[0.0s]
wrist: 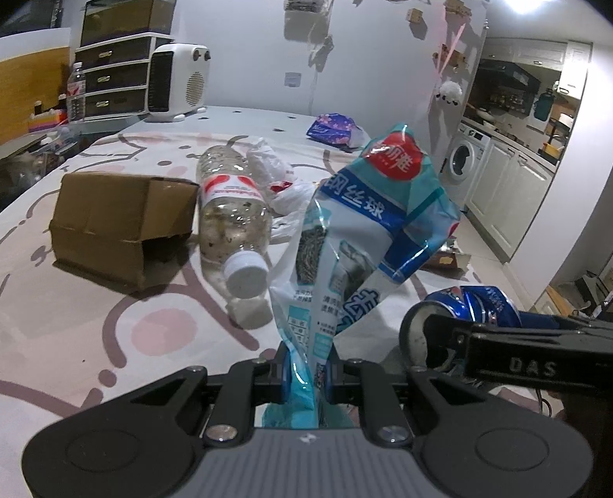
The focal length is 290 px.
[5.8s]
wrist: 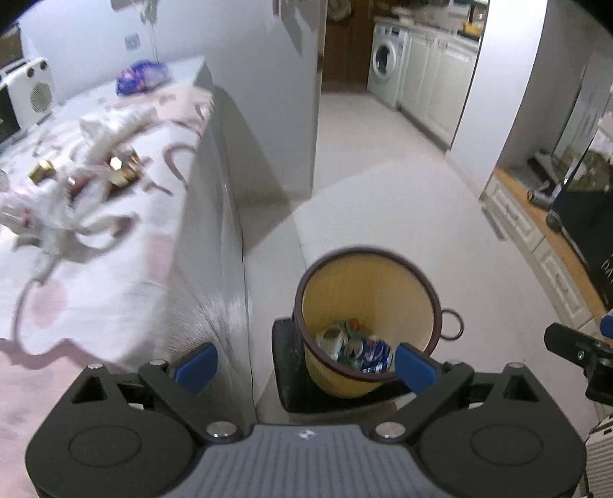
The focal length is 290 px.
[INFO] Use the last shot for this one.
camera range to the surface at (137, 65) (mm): 441
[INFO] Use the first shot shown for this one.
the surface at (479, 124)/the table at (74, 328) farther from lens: surface at (479, 124)
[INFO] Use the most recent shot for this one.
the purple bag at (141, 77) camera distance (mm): 436
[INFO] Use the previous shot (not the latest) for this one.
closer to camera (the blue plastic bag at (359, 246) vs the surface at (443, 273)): blue plastic bag at (359, 246)
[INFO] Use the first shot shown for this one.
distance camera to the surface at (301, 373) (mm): 113
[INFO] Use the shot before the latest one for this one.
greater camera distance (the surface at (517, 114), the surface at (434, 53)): surface at (517, 114)
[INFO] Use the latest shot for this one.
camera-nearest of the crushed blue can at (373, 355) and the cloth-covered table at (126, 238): cloth-covered table
